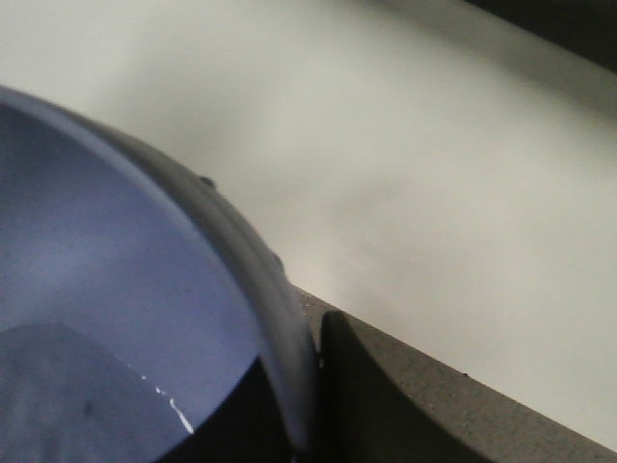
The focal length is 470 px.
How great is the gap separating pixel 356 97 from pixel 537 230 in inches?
5.91

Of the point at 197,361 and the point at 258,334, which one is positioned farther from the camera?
the point at 197,361

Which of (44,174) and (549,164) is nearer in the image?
(44,174)

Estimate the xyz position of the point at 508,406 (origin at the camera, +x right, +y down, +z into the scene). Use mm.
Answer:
(172, 162, 418)

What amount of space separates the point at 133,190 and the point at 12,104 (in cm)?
3.7

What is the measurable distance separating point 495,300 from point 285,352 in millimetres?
319

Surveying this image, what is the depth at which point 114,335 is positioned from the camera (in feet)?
0.515

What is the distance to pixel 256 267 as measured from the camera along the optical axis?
12.0 centimetres

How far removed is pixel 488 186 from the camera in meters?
0.306

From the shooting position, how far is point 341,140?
0.315m

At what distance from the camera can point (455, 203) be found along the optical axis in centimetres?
32.1

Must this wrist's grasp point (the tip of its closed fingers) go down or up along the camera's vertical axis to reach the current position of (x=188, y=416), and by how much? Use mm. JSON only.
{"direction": "down", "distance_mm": 29}

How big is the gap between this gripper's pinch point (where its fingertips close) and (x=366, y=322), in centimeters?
32.5

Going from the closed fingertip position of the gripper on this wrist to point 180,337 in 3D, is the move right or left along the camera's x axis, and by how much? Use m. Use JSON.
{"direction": "left", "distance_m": 0.042}

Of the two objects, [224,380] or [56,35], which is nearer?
[224,380]

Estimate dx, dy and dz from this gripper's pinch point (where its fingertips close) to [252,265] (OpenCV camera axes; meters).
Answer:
(-0.016, -0.021, 0.002)

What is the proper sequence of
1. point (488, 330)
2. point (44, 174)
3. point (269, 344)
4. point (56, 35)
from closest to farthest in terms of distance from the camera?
1. point (269, 344)
2. point (44, 174)
3. point (56, 35)
4. point (488, 330)

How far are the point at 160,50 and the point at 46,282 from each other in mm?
205

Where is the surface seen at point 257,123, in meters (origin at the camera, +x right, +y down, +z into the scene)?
(-0.038, -0.068, 0.327)

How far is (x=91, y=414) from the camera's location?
0.151 metres

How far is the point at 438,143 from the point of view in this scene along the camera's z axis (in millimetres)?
295

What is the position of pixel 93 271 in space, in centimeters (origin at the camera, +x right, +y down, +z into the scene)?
(-7.1, 1.6, 15.5)

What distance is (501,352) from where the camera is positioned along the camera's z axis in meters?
0.407

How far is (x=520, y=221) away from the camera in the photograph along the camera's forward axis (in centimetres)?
31.6

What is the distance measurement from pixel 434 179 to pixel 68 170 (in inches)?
9.11

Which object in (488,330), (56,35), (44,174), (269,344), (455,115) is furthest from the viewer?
(488,330)

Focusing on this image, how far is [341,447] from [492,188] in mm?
261
